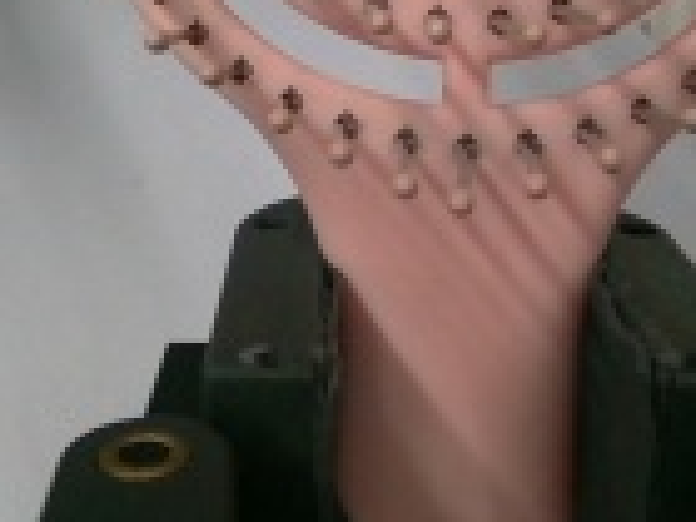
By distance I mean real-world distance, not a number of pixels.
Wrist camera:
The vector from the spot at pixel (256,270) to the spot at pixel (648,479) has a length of 3 centimetres.
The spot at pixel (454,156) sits 7 centimetres from the camera.
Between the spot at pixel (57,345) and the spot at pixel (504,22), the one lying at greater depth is the spot at pixel (57,345).
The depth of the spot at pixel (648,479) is 7 centimetres.
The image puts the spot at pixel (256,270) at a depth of 8 centimetres.
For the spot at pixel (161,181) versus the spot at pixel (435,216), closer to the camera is the spot at pixel (435,216).
